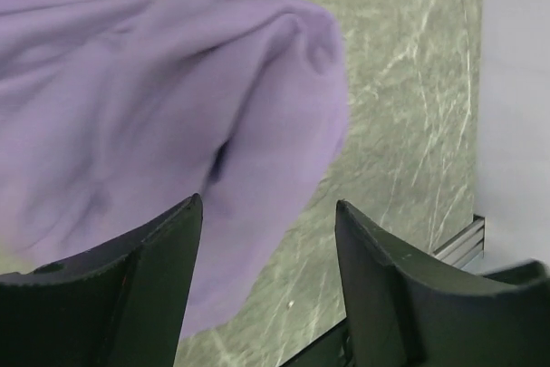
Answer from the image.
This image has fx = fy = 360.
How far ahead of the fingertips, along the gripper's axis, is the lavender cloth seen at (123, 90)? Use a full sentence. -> The axial distance from the jaws to the lavender cloth seen at (123, 90) is 0.086 m.
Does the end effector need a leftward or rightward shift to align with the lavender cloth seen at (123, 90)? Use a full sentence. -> The lateral correction needed for the lavender cloth seen at (123, 90) is to the left.
